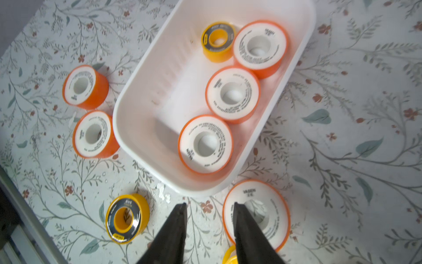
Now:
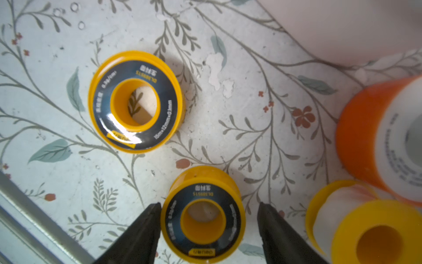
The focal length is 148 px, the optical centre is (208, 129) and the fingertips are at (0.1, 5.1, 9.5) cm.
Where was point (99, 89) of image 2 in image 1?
[109, 214]
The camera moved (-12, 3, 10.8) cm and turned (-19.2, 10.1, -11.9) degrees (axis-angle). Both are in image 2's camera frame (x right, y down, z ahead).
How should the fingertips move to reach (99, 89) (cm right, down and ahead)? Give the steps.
Same point in image 1: (109, 214)
Lens distortion: small, but non-square pixels can throw off triangulation
Depth by eye ~ 8.6 cm
Right of the camera = (x - centre x) * depth / focal length = (99 - 208) * 8.6 / 148 = -6.3 cm
Down from the camera = (y - centre y) * depth / focal length = (89 - 129) * 8.6 / 148 = -2.3 cm
Offset = (right, down, depth) - fingertips = (-6.3, -2.3, 8.6) - (0.1, 5.1, 9.5) = (-6.4, -7.4, -0.9) cm
Is that point where the fingertips would close? no
